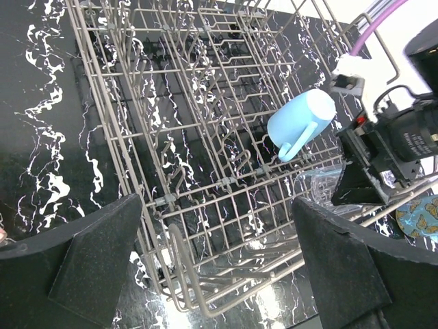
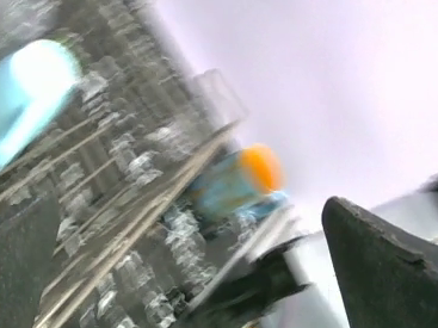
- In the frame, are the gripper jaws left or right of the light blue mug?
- right
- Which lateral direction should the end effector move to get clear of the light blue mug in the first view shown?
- left
